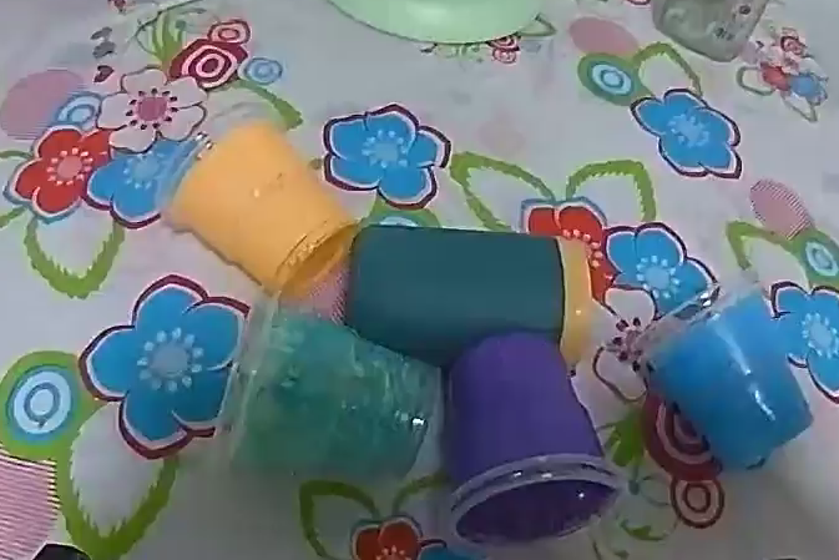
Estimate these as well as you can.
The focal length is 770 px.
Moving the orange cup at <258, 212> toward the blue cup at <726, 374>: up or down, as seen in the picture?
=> Down.
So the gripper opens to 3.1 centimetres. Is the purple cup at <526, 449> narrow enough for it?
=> No.
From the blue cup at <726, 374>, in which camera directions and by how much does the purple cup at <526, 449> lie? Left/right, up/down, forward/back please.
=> Left: 10.3 centimetres, then down: 2.4 centimetres, then back: 5.4 centimetres.
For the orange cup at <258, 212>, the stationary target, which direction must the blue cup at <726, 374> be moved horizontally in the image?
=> Left.
